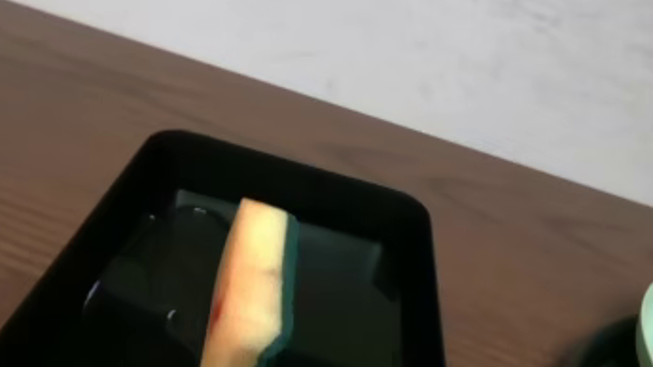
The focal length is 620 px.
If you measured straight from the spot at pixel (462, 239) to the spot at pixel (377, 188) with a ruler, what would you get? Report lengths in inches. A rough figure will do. 4in
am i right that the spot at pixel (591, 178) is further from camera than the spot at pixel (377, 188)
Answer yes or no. Yes
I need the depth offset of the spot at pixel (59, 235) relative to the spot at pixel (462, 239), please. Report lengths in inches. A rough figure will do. -4in
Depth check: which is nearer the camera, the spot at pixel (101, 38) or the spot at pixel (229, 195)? The spot at pixel (229, 195)
